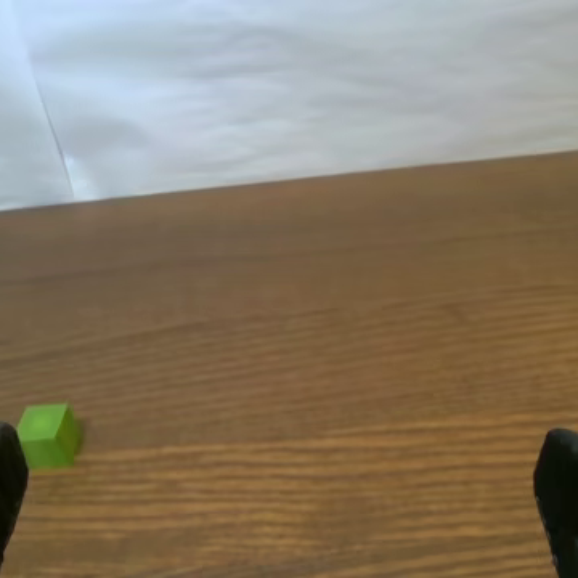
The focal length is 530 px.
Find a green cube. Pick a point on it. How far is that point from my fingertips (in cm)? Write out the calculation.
Where the fingertips would meet: pixel (282, 450), depth ≈ 9.8 cm
Green cube: pixel (48, 431), depth ≈ 29.7 cm
Ahead = object depth - fingertip depth = 29.7 - 9.8 = 19.9 cm
Right of the fingertips ≈ -13.2 cm
Down from the fingertips ≈ 4.9 cm
Straight-line distance = √(ahead² + right² + down²) = √(19.9² + (-13.2)² + 4.9²) = 24.4 cm
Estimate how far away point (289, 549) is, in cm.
25.6
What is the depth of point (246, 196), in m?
0.591
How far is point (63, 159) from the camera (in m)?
0.601
